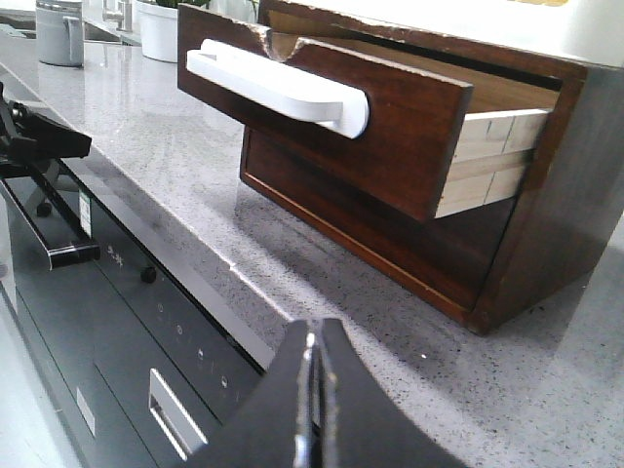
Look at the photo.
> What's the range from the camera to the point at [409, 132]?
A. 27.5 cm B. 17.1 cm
A.
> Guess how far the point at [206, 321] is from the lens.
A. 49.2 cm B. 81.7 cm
A.
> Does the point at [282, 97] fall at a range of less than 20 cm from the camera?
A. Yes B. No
B.
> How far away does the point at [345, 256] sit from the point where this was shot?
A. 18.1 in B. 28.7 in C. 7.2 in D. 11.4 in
A.
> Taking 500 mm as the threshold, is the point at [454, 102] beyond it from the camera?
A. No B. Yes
A.
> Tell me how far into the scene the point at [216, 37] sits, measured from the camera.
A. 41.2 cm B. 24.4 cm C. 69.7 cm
A.
